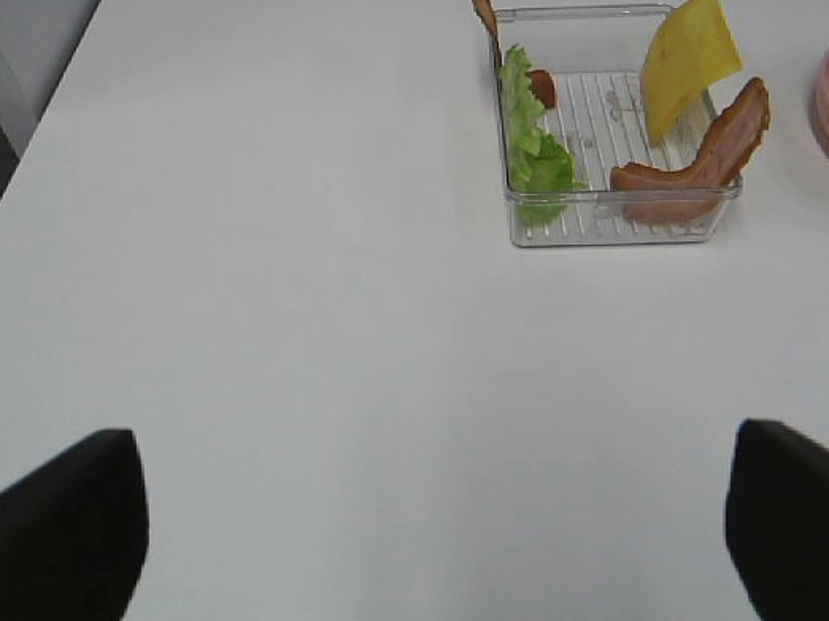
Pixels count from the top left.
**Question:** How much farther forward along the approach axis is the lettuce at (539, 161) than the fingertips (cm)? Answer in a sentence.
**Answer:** The approach-axis offset between the TCP and the lettuce at (539, 161) is 36.9 centimeters.

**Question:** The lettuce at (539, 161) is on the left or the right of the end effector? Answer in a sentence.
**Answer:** Relative to the end effector, the lettuce at (539, 161) falls on the right.

